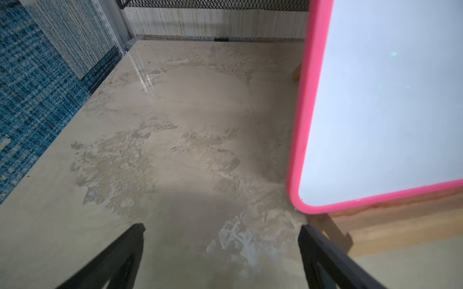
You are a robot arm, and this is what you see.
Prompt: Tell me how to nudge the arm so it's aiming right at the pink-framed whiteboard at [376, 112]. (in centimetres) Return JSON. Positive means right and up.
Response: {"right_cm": 7.5, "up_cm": 6.3}

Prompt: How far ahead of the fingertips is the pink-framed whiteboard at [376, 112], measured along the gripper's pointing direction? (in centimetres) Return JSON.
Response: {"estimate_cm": 1.5}

